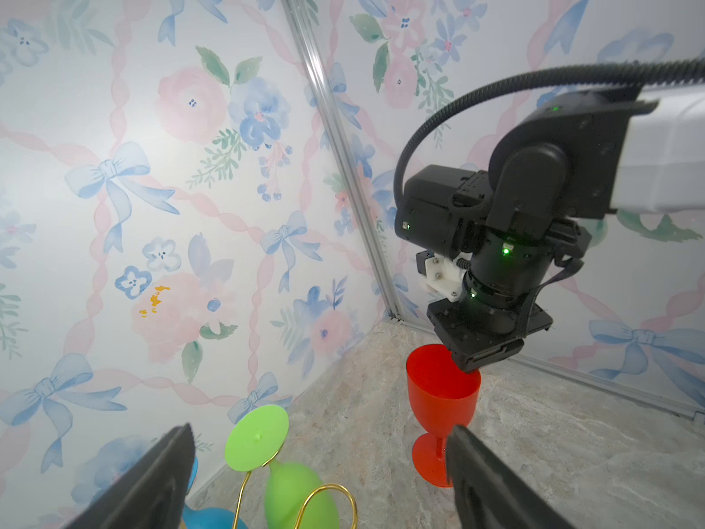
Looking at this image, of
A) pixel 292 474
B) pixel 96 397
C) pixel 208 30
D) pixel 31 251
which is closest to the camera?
pixel 292 474

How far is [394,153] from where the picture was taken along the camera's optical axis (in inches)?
28.59

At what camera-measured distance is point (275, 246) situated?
2.438ft

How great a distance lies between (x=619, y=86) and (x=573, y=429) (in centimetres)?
52.5

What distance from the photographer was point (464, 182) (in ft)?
0.856

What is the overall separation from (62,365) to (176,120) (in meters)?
0.497

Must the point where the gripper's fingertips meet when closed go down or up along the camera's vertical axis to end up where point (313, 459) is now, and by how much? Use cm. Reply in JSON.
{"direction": "down", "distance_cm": 33.3}

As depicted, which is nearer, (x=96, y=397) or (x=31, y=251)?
(x=31, y=251)

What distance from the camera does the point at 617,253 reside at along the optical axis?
51.3 centimetres

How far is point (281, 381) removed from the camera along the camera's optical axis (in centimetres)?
77.4

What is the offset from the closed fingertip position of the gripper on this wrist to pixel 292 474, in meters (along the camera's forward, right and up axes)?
(0.241, -0.060, -0.177)

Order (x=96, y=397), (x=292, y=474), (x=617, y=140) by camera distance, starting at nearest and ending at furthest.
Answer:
1. (x=617, y=140)
2. (x=292, y=474)
3. (x=96, y=397)

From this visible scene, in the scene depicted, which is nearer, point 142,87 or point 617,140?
point 617,140

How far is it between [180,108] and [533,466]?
0.882 meters

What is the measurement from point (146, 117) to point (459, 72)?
593mm

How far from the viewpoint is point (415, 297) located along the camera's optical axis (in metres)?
0.916

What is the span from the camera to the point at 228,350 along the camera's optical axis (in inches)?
26.86

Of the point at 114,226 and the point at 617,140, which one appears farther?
the point at 114,226

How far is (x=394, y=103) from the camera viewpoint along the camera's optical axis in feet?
2.167

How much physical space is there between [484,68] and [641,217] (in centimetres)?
31.0

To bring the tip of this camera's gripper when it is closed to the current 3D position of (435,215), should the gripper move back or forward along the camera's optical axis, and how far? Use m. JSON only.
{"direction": "forward", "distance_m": 0.179}

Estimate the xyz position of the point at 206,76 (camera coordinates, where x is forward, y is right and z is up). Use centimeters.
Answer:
(61.3, -31.6, 37.9)

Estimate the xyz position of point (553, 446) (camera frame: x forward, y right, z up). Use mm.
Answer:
(509, 318, -273)

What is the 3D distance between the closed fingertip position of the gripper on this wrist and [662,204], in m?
0.206

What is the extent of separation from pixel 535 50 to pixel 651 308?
411mm

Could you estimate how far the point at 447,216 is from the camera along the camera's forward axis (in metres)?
0.266

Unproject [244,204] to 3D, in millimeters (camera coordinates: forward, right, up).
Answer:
(688, -261, 134)
